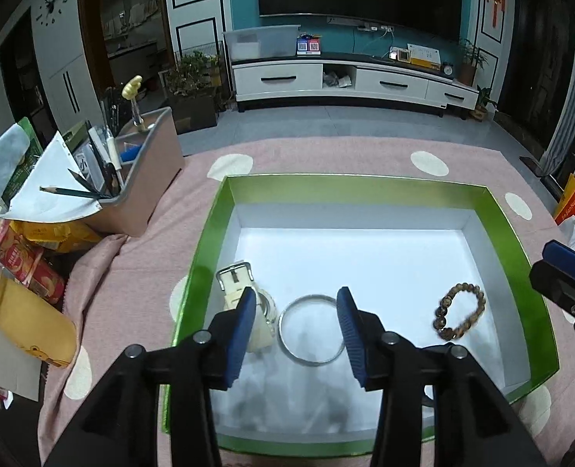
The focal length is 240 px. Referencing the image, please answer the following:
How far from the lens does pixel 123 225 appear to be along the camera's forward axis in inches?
9.63

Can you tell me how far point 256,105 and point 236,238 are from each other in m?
1.596

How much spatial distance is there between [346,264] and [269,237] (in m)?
0.084

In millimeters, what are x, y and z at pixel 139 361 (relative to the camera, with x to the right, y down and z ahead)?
(-50, 43, 61)

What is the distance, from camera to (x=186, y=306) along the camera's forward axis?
0.132 m

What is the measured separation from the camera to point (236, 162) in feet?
1.123

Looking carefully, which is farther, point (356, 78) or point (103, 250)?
point (356, 78)

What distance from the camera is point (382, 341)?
0.074m

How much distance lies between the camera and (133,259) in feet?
0.788

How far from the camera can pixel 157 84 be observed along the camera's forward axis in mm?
2603

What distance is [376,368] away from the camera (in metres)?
0.065

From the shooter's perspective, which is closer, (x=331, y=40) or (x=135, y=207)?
(x=135, y=207)

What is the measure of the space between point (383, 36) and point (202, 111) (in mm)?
1510

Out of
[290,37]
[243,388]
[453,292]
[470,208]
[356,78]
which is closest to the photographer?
[243,388]

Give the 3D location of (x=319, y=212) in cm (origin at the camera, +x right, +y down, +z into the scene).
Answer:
(3.1, -2.1, 23.2)

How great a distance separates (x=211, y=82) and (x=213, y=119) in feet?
1.176

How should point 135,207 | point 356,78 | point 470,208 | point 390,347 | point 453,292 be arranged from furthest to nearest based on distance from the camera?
point 356,78, point 135,207, point 470,208, point 453,292, point 390,347

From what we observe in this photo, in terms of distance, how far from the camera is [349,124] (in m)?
1.366

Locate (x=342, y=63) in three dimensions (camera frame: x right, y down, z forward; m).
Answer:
(0.361, -1.140, 1.271)

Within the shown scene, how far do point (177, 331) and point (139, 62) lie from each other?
355.1 cm

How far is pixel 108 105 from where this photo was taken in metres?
0.229

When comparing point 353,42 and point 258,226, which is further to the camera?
point 353,42

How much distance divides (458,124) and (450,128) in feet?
0.707
